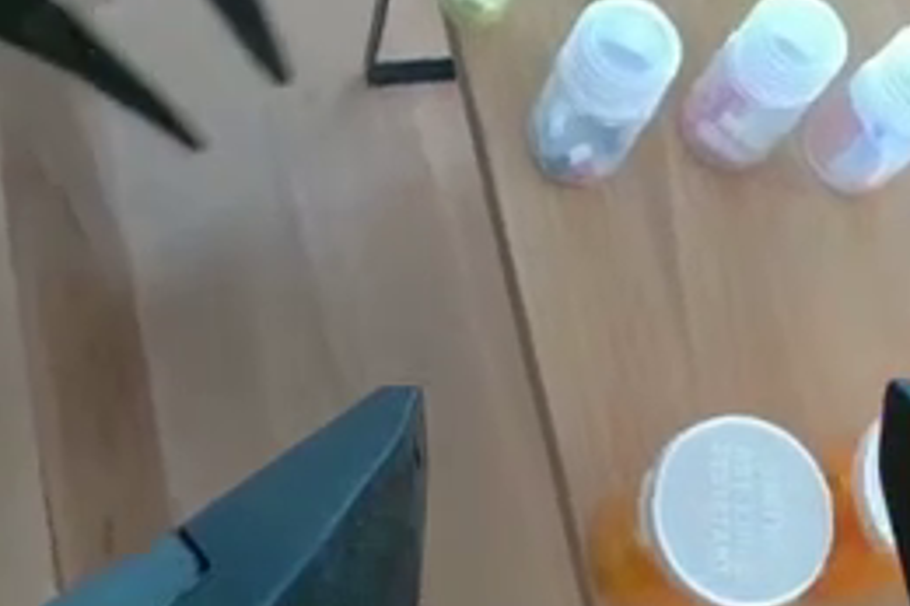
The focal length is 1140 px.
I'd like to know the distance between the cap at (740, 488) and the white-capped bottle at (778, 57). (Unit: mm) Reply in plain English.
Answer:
The straight-line distance between the cap at (740, 488) and the white-capped bottle at (778, 57) is 134mm.
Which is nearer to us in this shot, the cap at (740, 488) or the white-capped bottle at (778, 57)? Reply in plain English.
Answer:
Looking at the cap at (740, 488) and the white-capped bottle at (778, 57), what sits nearer the lens is the cap.
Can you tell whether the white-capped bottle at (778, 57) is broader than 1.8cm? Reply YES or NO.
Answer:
YES
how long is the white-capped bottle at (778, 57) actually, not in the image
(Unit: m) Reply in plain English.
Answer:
At its longest, the white-capped bottle at (778, 57) measures roughly 0.065m.
